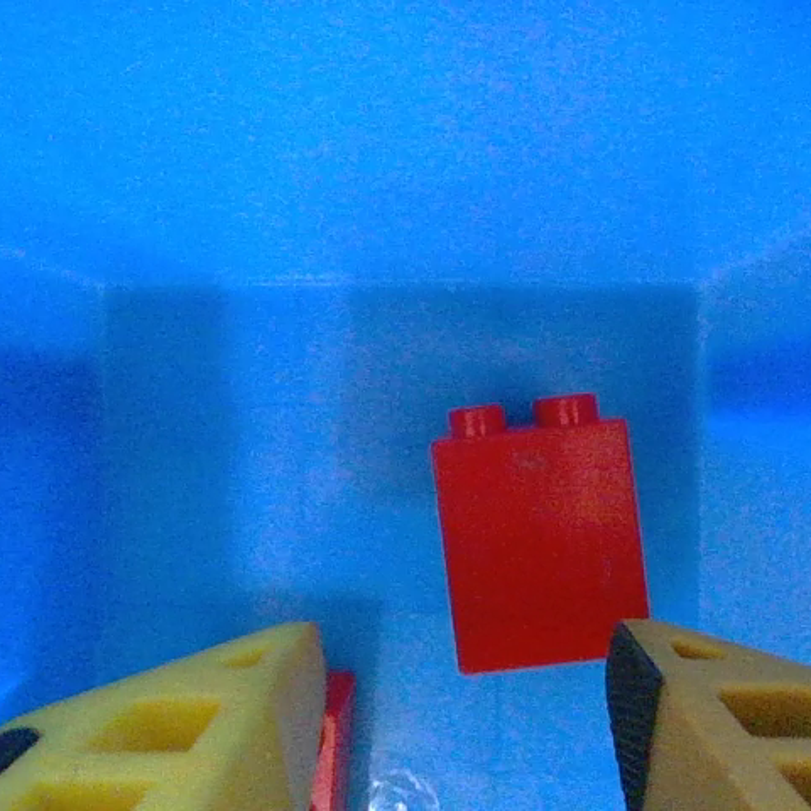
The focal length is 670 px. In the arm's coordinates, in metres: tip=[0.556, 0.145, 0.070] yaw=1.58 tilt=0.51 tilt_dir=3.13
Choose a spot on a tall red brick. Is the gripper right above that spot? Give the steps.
Tall red brick: pixel (541, 541)
Where the gripper would land: (466, 629)
Error right in the image ≈ 0.012 m
Error up in the image ≈ 0.014 m
Image right, in the arm's axes = (cos(yaw), sin(yaw)) = (cos(1.58), sin(1.58)) = (-0.009, 1.000)
Image up, in the arm's axes = (-sin(yaw), cos(yaw)) = (-1.000, -0.009)
Move = error right × image right + error up × image up = 0.012 × (-0.009, 1.000) + 0.014 × (-1.000, -0.009) = (-0.014, 0.012) m
Target = tip + move = (0.556, 0.145) + (-0.014, 0.012) = (0.542, 0.157) m
Distance to move = √((-0.014)² + 0.012²) = 0.018 m
Lined up (within 0.02 m)? 0.018 < 0.02, so yes
